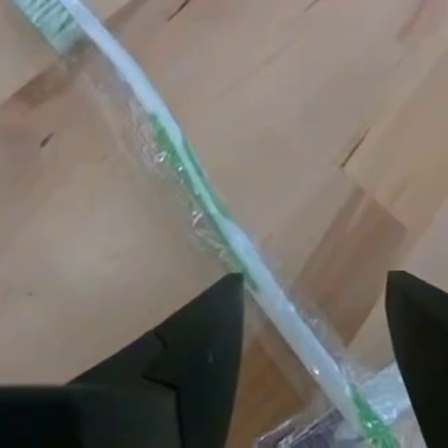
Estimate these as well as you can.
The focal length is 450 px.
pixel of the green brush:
(x=185, y=162)
